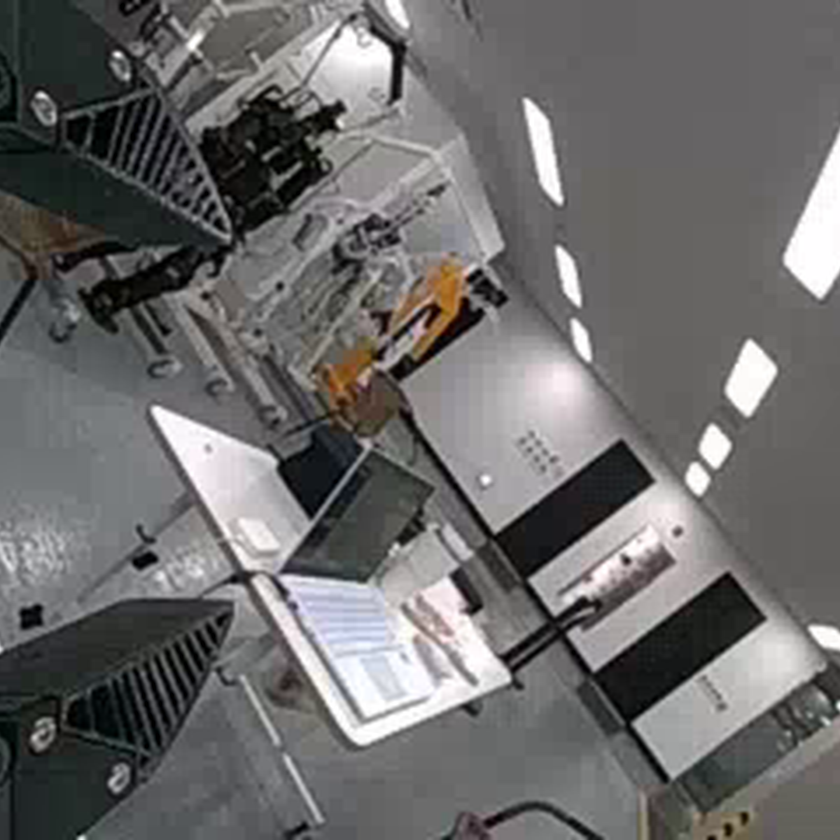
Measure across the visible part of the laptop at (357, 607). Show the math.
Actual span: about 35.4 cm
Edge pixels: (357, 460), (357, 715)
Span in pixels = 715 - 460 = 255 px
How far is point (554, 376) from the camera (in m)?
8.826
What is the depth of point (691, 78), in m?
3.460
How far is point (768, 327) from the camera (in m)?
4.498
